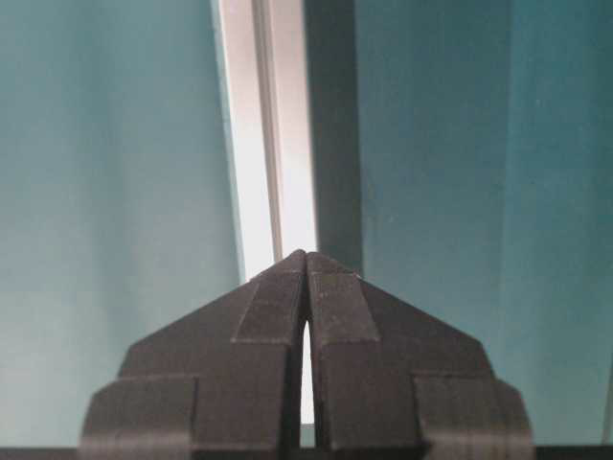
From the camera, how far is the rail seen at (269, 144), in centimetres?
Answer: Roughly 24.3 cm.
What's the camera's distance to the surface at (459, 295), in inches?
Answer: Around 12.3 in.
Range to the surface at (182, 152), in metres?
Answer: The surface at (182, 152) sits about 0.288 m away.
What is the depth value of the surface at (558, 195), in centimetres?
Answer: 29.2 cm, roughly.
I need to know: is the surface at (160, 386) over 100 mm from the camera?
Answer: Nope
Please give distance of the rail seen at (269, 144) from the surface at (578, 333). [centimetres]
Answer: Roughly 19.2 cm in a straight line.
